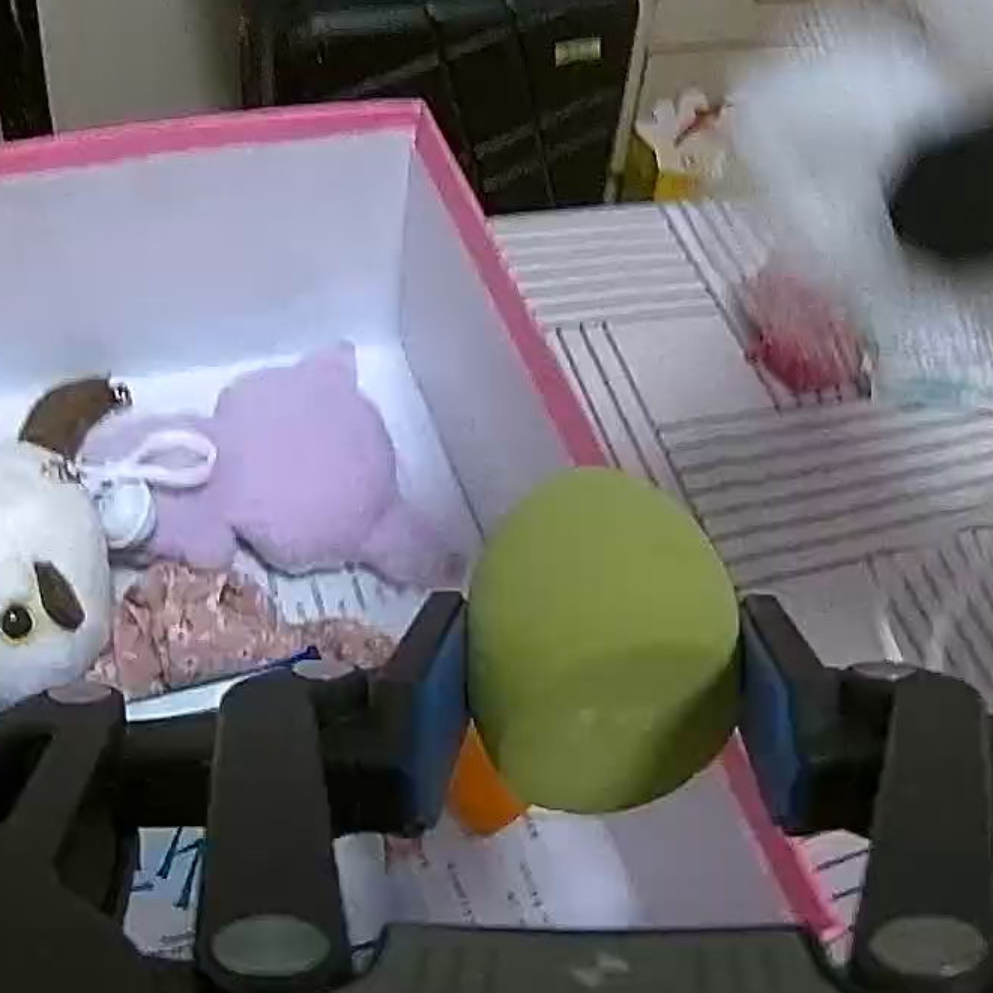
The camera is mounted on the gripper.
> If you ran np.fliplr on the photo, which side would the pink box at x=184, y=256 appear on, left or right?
right
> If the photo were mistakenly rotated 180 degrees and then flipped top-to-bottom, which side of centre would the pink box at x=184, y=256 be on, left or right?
right
